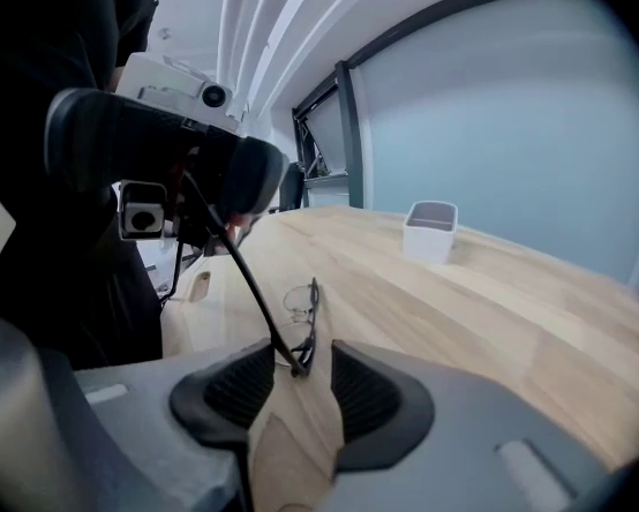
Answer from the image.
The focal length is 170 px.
[request] Can you tell how far pixel x=186, y=347 is from the camera (centimeters)?
[reply] 15.6cm
[request] Taking pixel x=170, y=120 as the reference, how far behind it is pixel x=235, y=296 in depth (centimeters)?
[reply] 18.9cm
[request] Measure the straight-line distance from pixel x=352, y=111 to pixel x=457, y=266. I need it in centimeters.
[reply] 133.5cm
[request] So how far is pixel x=235, y=296 from pixel x=170, y=120 (centimeters)?
[reply] 24.2cm
[request] Can you tell if pixel x=457, y=266 is closer to the camera than pixel x=292, y=238?
[reply] yep
[request] Find the distance between pixel x=186, y=347 and pixel x=292, y=238. I need it in centimeters.
[reply] 39.3cm
